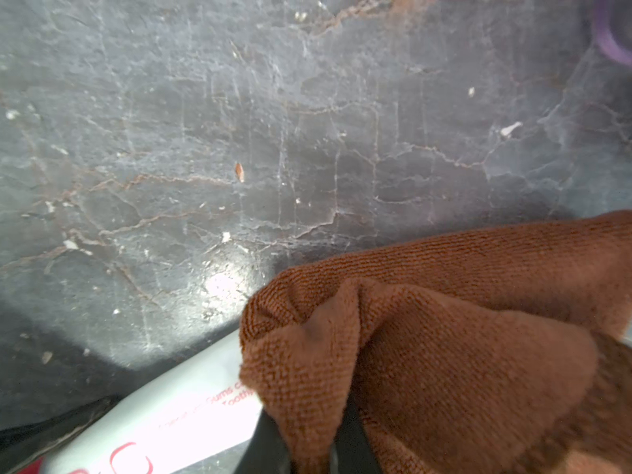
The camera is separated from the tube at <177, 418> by 0.099 meters.
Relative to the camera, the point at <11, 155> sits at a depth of 0.097 meters.
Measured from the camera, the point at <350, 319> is 0.074 meters away.
